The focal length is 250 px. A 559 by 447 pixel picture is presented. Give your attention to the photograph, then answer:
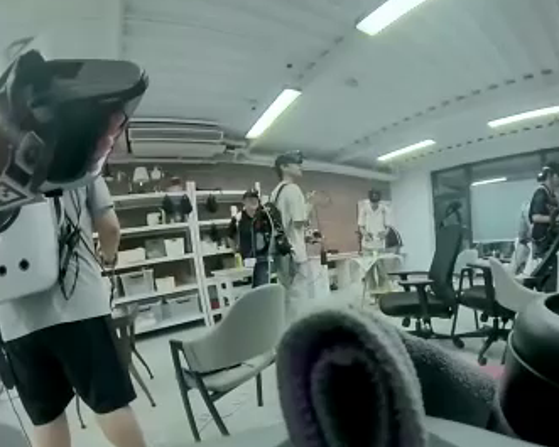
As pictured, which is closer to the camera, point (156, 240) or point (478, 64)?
point (478, 64)

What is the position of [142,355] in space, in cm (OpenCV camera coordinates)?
(-162.5, 134.7, 264.4)

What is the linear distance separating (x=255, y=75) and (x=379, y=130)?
2463 millimetres

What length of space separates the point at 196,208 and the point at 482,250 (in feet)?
18.202

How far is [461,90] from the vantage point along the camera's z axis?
2.803m

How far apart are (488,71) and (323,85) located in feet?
6.641

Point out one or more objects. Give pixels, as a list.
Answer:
- folded grey cloth (352, 390)

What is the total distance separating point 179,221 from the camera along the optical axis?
12.545 ft

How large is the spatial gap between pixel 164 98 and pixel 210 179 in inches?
63.97

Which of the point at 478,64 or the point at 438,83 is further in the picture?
the point at 438,83

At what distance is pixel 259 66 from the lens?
283.6cm

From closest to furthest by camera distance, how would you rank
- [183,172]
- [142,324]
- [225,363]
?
[225,363] → [142,324] → [183,172]

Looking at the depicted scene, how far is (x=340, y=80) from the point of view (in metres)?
3.037

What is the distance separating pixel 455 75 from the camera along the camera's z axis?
253.5 centimetres

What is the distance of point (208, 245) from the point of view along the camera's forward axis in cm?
391.1

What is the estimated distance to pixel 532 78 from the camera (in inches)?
81.51

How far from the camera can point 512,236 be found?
12.091 ft

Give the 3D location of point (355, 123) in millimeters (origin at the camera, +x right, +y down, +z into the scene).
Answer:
(1180, -1723, 4206)
